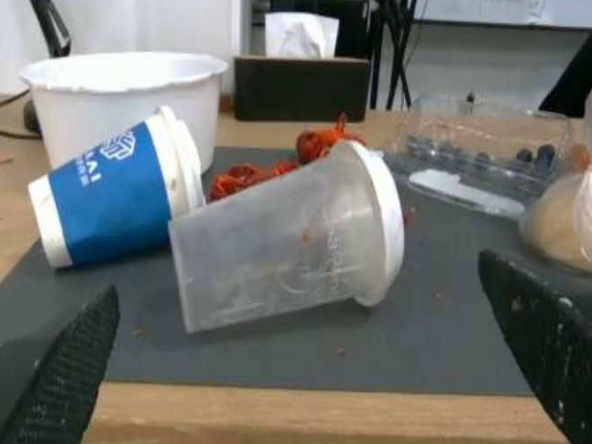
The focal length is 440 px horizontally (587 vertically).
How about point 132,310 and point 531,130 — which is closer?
point 132,310

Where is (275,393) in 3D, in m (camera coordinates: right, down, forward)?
(-0.012, 0.075, 0.251)

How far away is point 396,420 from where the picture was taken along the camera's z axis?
24.3cm

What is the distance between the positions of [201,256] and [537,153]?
533mm

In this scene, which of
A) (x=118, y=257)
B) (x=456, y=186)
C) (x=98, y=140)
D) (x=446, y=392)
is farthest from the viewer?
(x=456, y=186)

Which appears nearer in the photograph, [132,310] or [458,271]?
[132,310]

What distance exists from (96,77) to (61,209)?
0.30m

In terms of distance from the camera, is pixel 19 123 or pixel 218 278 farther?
pixel 19 123

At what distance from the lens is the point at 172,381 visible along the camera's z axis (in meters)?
0.25

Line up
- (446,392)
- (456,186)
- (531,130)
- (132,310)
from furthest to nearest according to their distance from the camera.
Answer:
1. (531,130)
2. (456,186)
3. (132,310)
4. (446,392)

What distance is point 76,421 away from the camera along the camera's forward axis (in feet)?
0.29

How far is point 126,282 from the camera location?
32.6cm

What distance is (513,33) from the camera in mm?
2705

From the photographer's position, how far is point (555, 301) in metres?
0.09

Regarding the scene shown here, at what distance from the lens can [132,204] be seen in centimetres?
32.8

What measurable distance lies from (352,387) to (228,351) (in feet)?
0.26

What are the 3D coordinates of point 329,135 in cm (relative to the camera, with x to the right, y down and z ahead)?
(3.7, -7.4, 51.2)

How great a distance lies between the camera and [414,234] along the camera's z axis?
1.404ft

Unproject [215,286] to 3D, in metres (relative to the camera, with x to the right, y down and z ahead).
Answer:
(-0.050, 0.030, 0.262)

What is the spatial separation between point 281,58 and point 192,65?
183mm

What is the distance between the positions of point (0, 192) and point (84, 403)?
45.8cm

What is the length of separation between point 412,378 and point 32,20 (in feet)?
2.71

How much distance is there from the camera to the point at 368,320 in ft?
1.02
